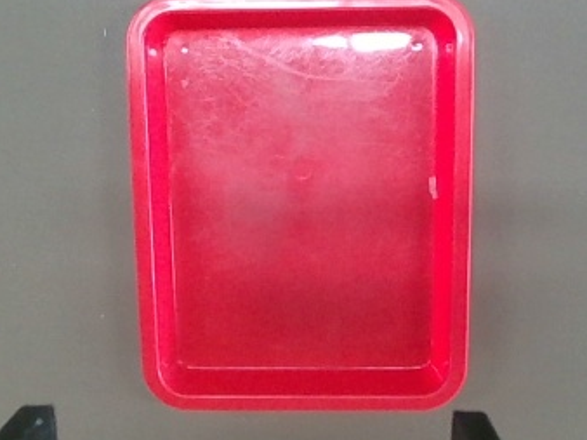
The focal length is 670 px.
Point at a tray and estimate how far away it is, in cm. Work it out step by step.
Pixel: (303, 120)
Edge pixels: (134, 202), (469, 199)
Apparent size = √((469 - 134)² + (202 - 199)²) = 335 px
Physical size ≈ 26.2 cm
Distance = focal length · physical size / apparent size = 670 · 26.2 / 335 = 52.4 cm
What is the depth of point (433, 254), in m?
0.551
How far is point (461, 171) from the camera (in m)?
0.524
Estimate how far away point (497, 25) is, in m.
0.529
